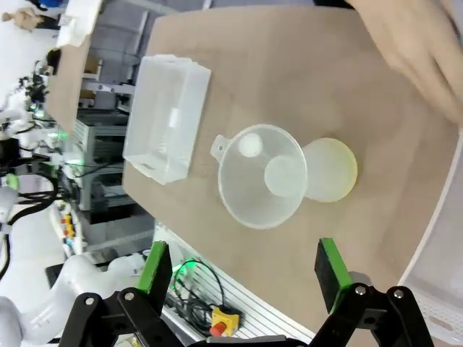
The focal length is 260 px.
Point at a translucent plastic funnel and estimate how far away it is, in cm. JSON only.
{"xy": [262, 168], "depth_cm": 30.2}
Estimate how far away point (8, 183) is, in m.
0.337
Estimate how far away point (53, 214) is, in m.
2.033
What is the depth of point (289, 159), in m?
0.285
